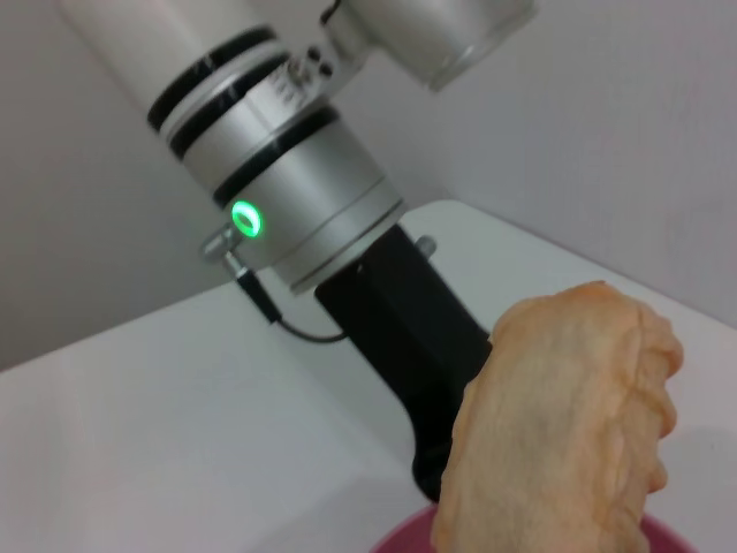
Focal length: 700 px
[INFO] distance camera to point x=166, y=392: 52 centimeters.
[INFO] lens-to-point x=346, y=459 distance: 43 centimeters.
[INFO] point x=519, y=186 vs point x=39, y=509 farther: Point x=519, y=186.
[INFO] measured distance point x=565, y=81 to point x=346, y=459: 33 centimeters.
[INFO] real distance point x=348, y=408 to point x=39, y=509: 20 centimeters.
[INFO] viewer distance to point x=348, y=408: 47 centimeters.
